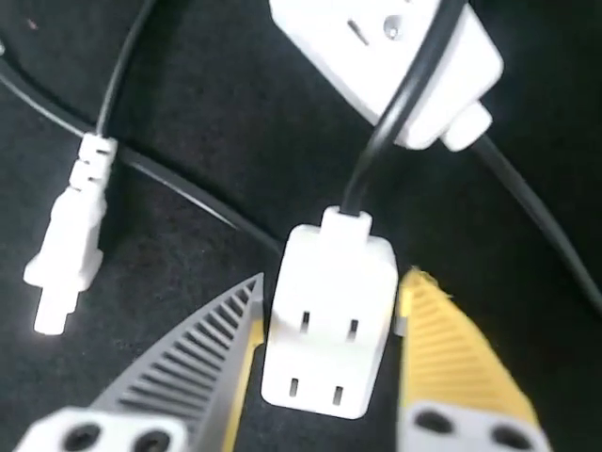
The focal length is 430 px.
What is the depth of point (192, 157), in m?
0.117
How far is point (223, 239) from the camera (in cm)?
12.3
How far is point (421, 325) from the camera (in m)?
0.102
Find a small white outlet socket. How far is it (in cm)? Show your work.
Pixel: (324, 349)
Edge pixels: (273, 299), (390, 322)
Span in the image = sqrt((390 - 273)^2 + (322 - 299)^2) = 119 px
Actual span: about 2.9 cm
Depth = focal length * actual span / span in the image = 430 * 2.9 / 119 = 10.5 cm
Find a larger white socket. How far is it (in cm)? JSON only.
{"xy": [395, 56], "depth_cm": 9.3}
